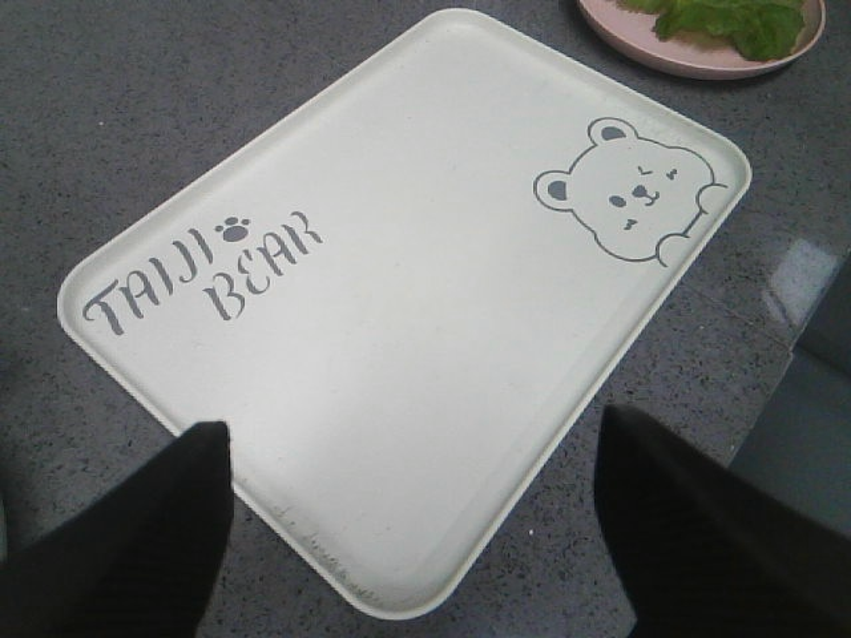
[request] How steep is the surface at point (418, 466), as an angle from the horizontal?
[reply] 1 deg
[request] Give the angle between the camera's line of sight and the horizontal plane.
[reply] 59 deg
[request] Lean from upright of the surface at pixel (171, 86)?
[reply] 90 deg
